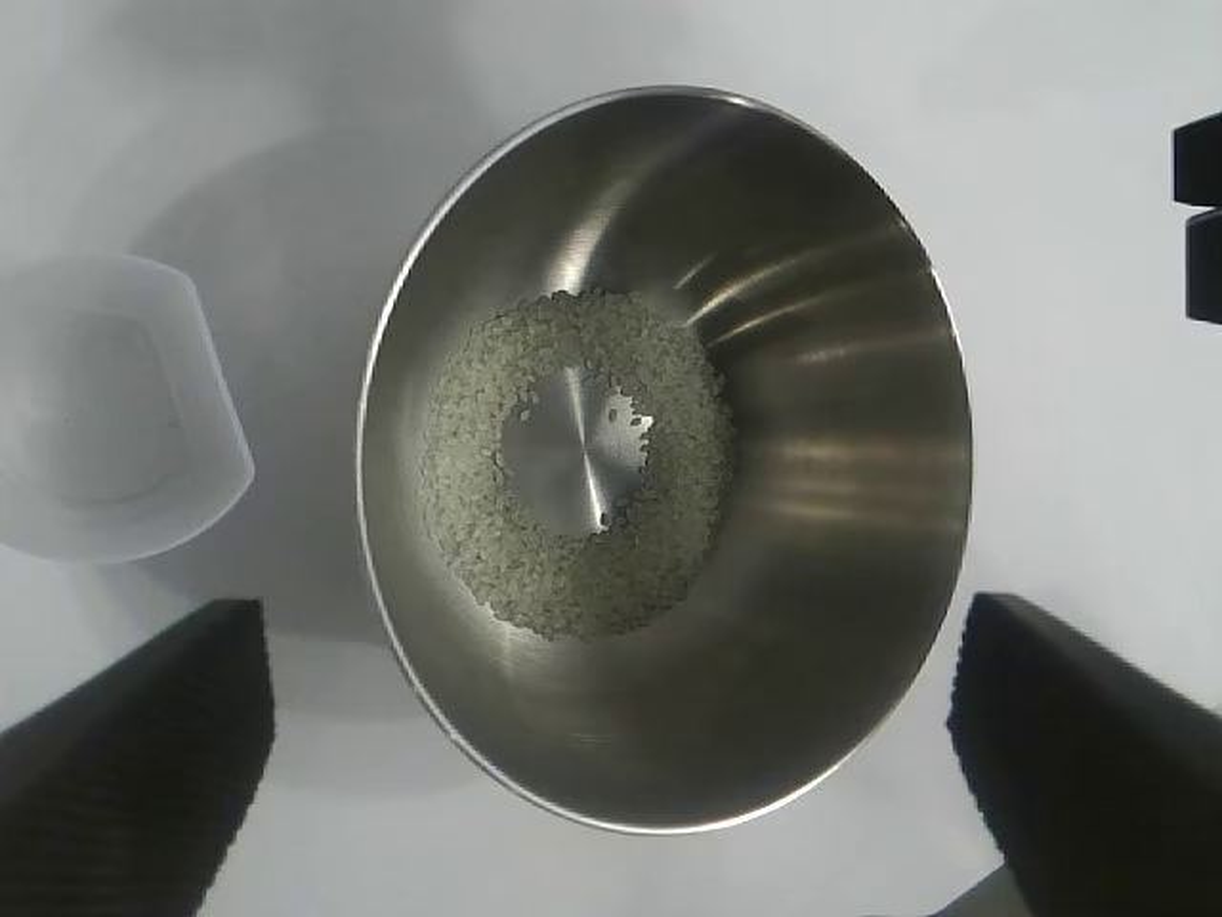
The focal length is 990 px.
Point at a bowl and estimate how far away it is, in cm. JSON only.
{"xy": [701, 201], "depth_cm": 33.2}
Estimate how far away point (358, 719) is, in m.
0.342
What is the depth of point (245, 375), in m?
0.324
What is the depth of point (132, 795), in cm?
9.2
